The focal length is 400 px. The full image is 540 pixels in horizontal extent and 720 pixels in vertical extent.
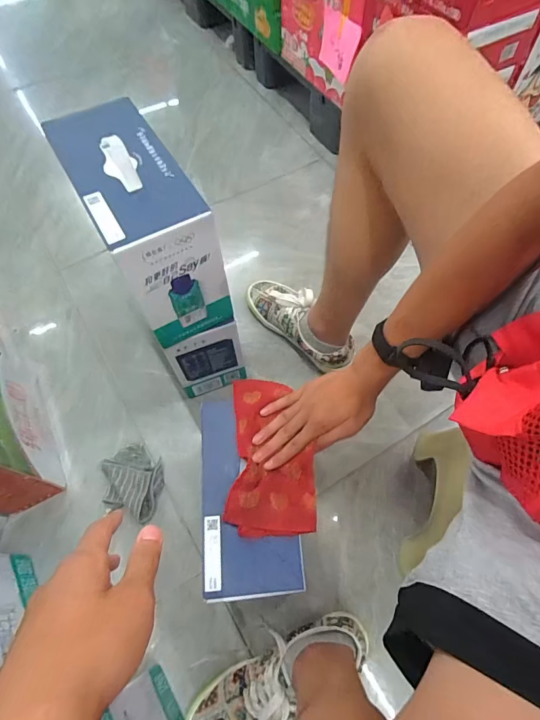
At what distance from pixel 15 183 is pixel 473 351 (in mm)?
1209

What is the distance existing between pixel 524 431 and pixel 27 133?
1369 mm

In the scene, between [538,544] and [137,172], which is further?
[137,172]

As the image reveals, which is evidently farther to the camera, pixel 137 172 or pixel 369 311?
pixel 369 311

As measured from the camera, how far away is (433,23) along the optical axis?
1.318ft

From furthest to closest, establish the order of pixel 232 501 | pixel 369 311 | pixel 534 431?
pixel 369 311
pixel 232 501
pixel 534 431

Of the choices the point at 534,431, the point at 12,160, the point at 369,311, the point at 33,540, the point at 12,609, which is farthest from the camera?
the point at 12,160

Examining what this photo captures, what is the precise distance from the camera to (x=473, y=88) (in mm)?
387

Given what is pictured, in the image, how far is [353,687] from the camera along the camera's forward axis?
1.325 feet

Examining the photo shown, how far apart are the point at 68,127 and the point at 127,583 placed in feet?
1.880

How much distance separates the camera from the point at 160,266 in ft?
1.675

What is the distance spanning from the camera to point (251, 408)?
1.899 feet

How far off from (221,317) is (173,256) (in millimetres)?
163

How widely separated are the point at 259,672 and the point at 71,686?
1.583 feet

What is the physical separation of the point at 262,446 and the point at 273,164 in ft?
3.019

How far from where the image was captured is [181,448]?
76.6cm

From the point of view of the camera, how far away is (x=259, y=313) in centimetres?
88.0

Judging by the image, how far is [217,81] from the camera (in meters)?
1.230

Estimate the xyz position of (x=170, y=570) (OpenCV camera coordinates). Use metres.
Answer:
(-0.170, 0.365, 0.668)

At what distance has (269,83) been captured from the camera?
4.101ft

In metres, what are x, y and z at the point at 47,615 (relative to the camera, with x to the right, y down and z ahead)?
(-0.117, 0.135, 0.205)

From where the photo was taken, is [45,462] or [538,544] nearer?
[538,544]

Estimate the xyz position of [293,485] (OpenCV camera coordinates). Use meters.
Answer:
(0.033, 0.172, 0.525)
